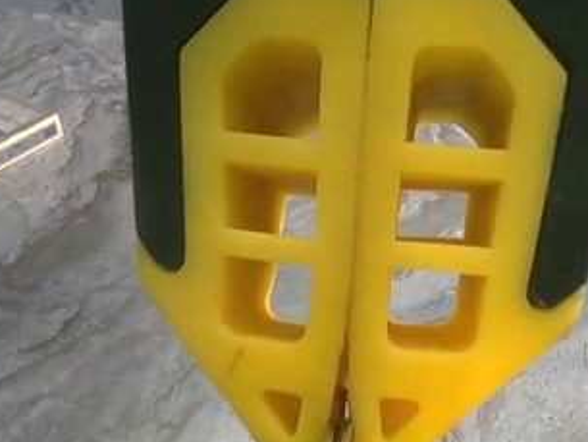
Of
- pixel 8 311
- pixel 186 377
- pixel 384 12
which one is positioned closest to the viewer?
pixel 384 12

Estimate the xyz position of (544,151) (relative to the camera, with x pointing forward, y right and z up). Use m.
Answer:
(0.078, 0.026, 0.007)

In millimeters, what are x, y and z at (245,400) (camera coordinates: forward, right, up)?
(91, -6, -22)

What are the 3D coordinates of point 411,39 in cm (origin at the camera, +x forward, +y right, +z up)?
(7.6, 1.2, 1.8)

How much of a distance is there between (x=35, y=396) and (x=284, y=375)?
28.2 centimetres

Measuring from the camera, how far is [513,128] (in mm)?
78

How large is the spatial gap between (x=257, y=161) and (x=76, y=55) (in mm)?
597

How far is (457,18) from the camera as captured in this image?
7.5cm

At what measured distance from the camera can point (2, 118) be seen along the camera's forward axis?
0.51 metres

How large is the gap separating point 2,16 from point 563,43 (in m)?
0.72

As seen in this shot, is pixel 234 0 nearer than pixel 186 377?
Yes

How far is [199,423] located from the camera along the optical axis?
32.6cm

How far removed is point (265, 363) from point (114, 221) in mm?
372

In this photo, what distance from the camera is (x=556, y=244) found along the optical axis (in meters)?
0.08

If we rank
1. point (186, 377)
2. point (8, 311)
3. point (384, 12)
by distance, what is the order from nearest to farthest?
point (384, 12) → point (186, 377) → point (8, 311)

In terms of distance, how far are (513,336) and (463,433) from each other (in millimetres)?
254

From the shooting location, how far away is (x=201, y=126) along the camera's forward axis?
3.26 inches

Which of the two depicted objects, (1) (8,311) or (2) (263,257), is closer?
(2) (263,257)

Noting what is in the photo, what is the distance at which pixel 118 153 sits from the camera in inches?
20.01

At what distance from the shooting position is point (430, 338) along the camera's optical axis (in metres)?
0.09

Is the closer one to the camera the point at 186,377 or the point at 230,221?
the point at 230,221

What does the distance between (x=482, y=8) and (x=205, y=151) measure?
0.03 meters

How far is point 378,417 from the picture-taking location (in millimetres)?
89
